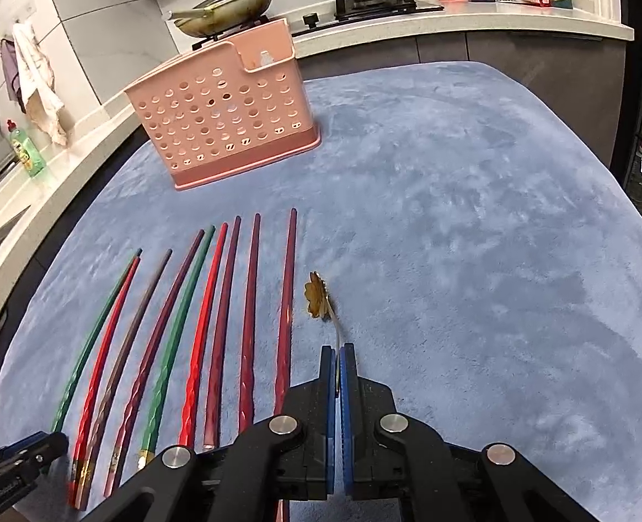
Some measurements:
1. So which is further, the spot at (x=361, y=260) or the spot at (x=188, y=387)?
spot at (x=361, y=260)
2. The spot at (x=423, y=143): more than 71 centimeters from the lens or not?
Nope.
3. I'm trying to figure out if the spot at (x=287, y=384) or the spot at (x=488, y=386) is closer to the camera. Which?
spot at (x=488, y=386)
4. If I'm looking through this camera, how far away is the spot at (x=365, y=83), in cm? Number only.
48.4
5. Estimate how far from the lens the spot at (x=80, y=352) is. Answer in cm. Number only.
24.6
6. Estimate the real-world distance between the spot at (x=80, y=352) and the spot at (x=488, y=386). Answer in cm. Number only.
31.9
